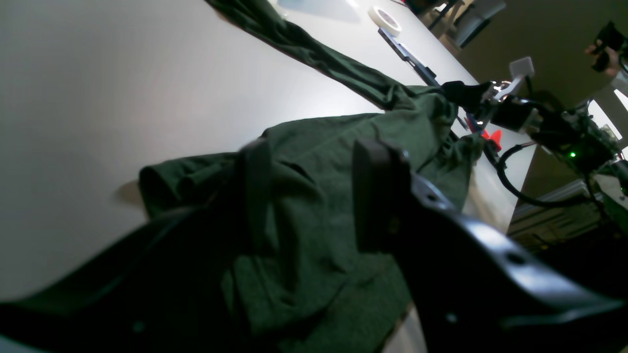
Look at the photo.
From the lens, the spot at pixel column 253, row 52 is about 35.6 cm away.
From the spot at pixel column 253, row 52 to the spot at pixel column 376, row 311 it is 34.0 cm.
The distance from the camera to the spot at pixel column 38, row 108 comes out to 18.4 cm.
The scene depth at the spot at pixel column 41, row 81 is 19.5 cm.
The z-distance from the camera to the spot at pixel column 384, row 310 is 24.2 cm.
The spot at pixel column 47, row 116 appears at a camera distance of 18.5 cm.
The scene depth at the spot at pixel column 91, row 42 is 23.5 cm.
